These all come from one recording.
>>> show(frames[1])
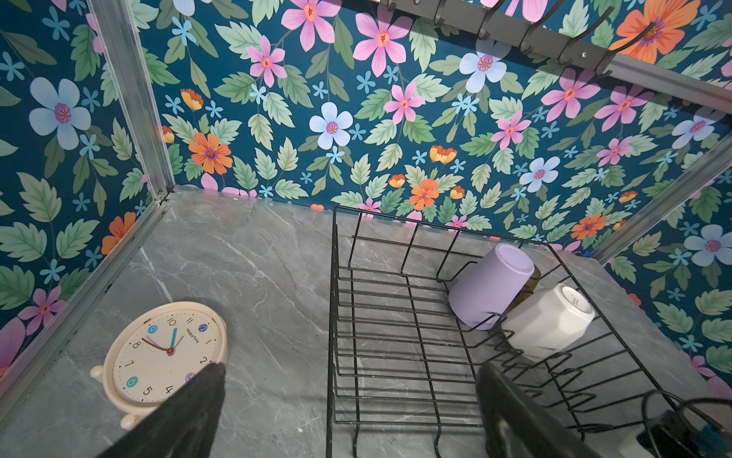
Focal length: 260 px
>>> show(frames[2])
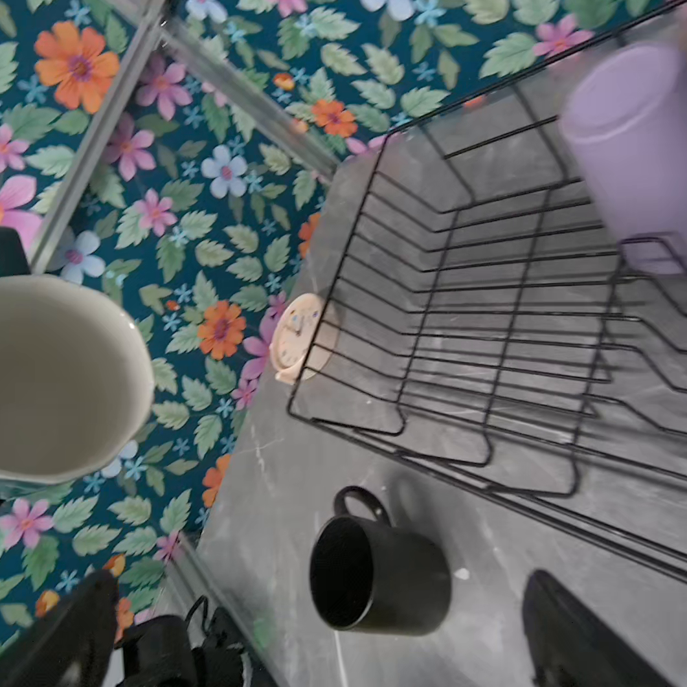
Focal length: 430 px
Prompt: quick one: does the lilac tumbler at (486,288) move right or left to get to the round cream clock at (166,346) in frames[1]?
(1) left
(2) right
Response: 1

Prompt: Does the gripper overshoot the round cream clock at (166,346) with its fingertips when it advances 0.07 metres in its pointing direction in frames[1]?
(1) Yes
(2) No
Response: 2

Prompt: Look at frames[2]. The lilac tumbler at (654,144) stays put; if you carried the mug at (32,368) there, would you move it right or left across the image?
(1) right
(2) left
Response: 1

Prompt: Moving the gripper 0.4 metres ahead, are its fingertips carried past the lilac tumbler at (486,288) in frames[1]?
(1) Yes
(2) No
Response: 1

